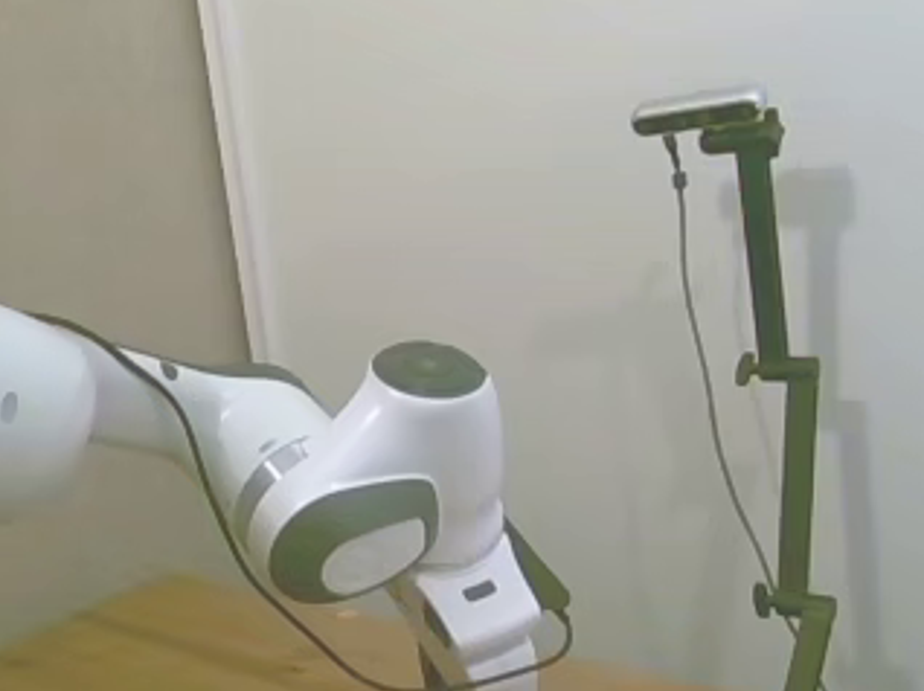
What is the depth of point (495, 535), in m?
0.742
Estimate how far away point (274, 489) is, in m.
0.664
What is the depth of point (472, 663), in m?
0.729
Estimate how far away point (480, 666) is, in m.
0.729
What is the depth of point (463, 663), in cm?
73.1
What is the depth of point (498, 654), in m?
0.733
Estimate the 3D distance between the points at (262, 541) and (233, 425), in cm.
8.6
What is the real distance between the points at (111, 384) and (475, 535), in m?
0.247
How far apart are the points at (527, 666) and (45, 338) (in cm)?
38.3
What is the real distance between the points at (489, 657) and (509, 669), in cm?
1.5
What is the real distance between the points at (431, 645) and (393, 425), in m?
0.220
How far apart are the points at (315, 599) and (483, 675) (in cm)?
13.3
